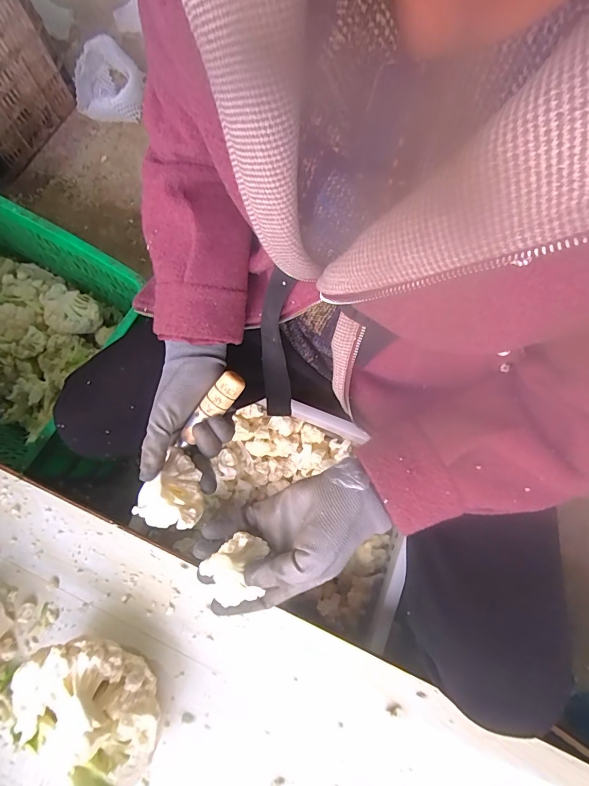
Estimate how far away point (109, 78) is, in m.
1.009
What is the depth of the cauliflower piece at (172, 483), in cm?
38.1
